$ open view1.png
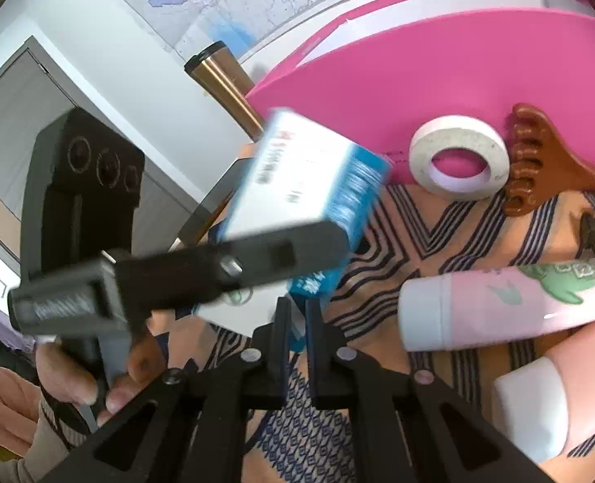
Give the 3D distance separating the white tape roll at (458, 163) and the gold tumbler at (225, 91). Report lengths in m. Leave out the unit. 0.377
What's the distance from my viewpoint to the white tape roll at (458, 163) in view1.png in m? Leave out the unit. 0.124
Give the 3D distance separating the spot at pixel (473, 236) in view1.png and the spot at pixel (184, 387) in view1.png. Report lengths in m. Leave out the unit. 0.149
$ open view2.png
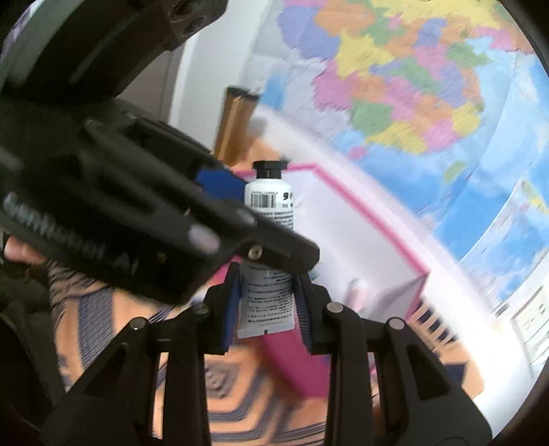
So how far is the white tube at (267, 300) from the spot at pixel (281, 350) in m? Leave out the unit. 0.118
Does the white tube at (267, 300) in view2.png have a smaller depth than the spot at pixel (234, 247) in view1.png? No.
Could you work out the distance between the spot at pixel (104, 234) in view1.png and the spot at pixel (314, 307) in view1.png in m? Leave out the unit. 0.115
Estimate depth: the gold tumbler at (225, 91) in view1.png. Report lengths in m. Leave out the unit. 0.356
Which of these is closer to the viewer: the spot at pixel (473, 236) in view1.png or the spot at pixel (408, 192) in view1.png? spot at pixel (473, 236) in view1.png
